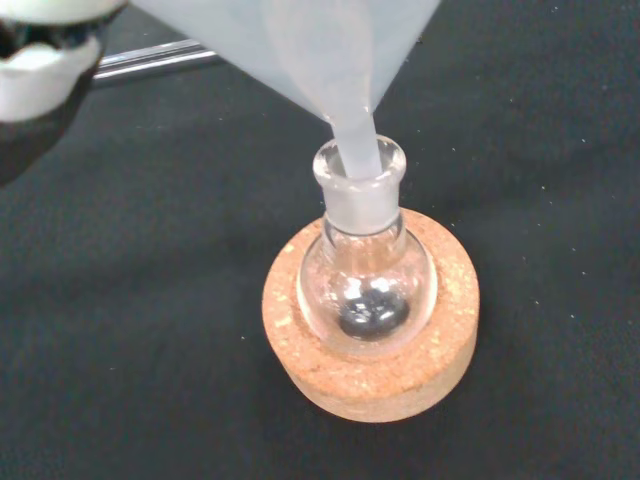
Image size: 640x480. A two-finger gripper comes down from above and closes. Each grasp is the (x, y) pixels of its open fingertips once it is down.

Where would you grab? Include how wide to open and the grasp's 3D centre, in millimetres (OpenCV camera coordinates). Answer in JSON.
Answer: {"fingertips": [[278, 249], [465, 202]], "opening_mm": 59, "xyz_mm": [15, -4, 188]}

